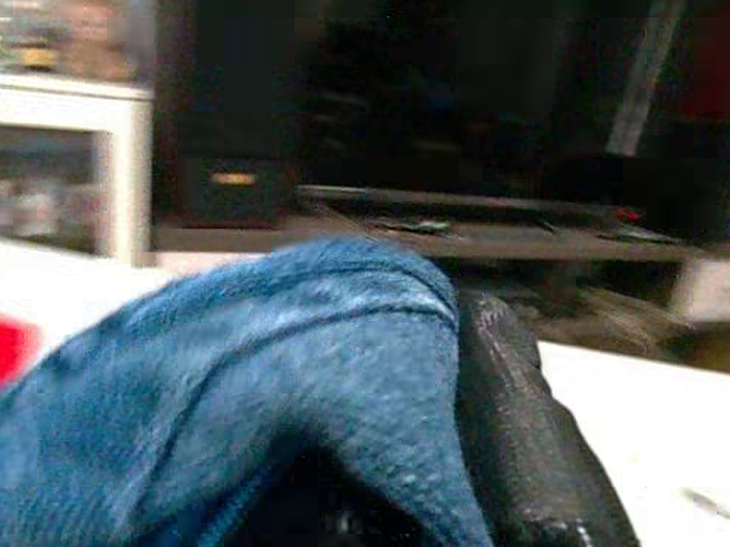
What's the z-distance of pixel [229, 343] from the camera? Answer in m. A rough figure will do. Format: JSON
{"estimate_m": 0.06}

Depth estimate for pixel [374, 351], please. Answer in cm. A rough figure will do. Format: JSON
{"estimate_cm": 6}

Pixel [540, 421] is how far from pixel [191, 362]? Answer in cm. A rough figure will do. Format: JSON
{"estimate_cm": 4}

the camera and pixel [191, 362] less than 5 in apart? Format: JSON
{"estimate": true}

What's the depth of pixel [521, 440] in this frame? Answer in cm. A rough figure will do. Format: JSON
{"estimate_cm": 6}

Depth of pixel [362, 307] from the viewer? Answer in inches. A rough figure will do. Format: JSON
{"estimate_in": 3}

